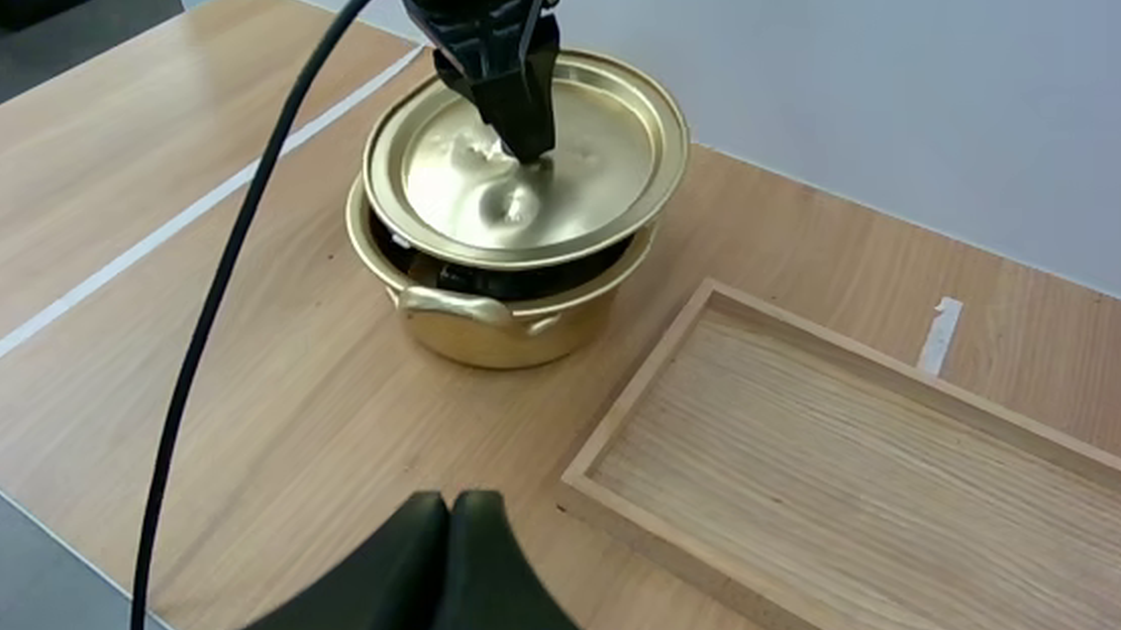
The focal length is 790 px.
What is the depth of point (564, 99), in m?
0.443
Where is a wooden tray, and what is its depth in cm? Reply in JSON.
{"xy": [978, 566], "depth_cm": 35.1}
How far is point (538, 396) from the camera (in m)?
0.421
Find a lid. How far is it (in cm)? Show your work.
Position in the image: (445, 184)
Endpoints: (367, 196), (688, 132)
Apparent span = √((688 − 367)² + (196 − 132)²) = 327 px
Real span ≈ 16.9 cm
Depth = focal length × real span ÷ apparent span = 790 × 16.9 ÷ 327 = 40.8 cm
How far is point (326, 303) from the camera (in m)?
0.463
